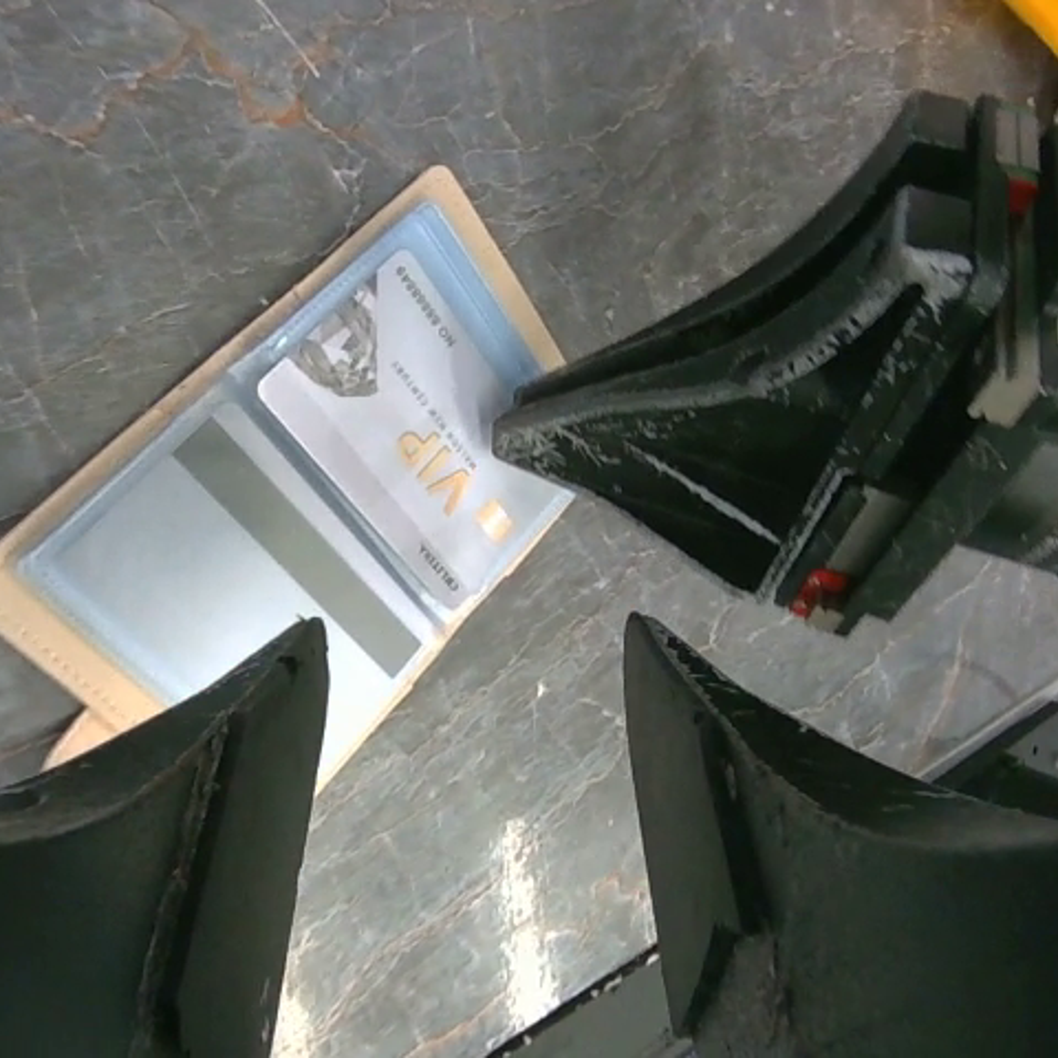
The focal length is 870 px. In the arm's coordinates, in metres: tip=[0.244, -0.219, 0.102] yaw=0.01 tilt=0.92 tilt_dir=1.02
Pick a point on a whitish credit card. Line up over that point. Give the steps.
Whitish credit card: at (386, 391)
Spot straight below the gripper: (274, 573)
Gap right in the picture ≈ 0.032 m
Gap up in the picture ≈ 0.048 m
Picture right, in the arm's axes = (cos(yaw), sin(yaw)) = (cos(0.01), sin(0.01)) = (1.000, 0.010)
Picture up, in the arm's axes = (-sin(yaw), cos(yaw)) = (-0.010, 1.000)
Move = gap right × picture right + gap up × picture up = 0.032 × (1.000, 0.010) + 0.048 × (-0.010, 1.000) = (0.032, 0.048) m
Goal = tip + move = (0.244, -0.219) + (0.032, 0.048) = (0.276, -0.171) m
Distance to move = √(0.032² + 0.048²) = 0.058 m
Lined up to begin with (within 0.02 m)? 0.058 ≥ 0.02, so no
